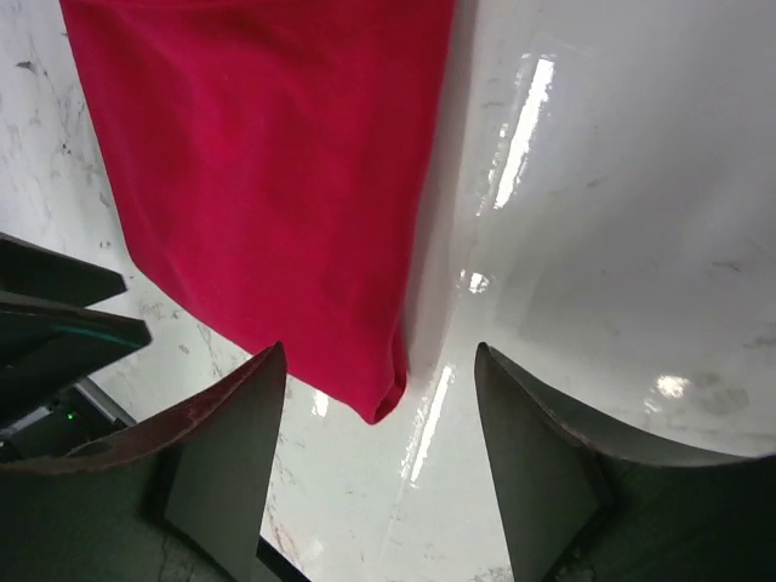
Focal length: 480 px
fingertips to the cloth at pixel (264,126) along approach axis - 6.7 centimetres
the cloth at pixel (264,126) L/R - Left
